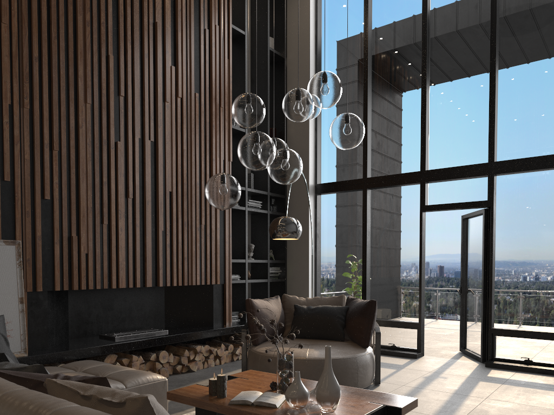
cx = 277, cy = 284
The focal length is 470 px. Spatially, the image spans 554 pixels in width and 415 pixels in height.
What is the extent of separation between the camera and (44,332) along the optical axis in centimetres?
435

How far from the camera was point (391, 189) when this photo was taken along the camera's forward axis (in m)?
6.73

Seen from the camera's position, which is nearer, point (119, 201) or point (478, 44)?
point (119, 201)

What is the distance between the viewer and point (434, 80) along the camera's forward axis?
6.32 meters

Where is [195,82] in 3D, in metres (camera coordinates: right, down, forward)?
(-0.99, -2.44, 5.72)

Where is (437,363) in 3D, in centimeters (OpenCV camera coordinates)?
(204, 101, 599)

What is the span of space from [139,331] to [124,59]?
2928 mm

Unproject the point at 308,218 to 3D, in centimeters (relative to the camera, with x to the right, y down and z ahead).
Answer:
(48, -102, 728)

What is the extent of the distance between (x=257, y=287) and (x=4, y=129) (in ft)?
13.4

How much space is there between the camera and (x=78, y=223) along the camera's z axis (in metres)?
4.57

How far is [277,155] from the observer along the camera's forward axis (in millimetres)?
3078

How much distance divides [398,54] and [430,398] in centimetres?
482

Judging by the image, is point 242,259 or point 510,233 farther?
point 242,259

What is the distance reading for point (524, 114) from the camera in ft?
18.7

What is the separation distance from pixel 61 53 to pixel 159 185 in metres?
1.53

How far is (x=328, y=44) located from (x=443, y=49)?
185 centimetres

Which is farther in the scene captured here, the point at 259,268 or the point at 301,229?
the point at 259,268

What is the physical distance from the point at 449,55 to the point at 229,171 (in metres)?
3.25

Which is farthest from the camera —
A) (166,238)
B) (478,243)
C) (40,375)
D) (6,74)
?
(478,243)

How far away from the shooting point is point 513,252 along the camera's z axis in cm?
580

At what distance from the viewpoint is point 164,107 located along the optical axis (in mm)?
5367

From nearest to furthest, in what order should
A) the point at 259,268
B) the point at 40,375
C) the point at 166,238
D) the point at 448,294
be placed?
the point at 40,375, the point at 166,238, the point at 259,268, the point at 448,294

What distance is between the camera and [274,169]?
10.1 feet
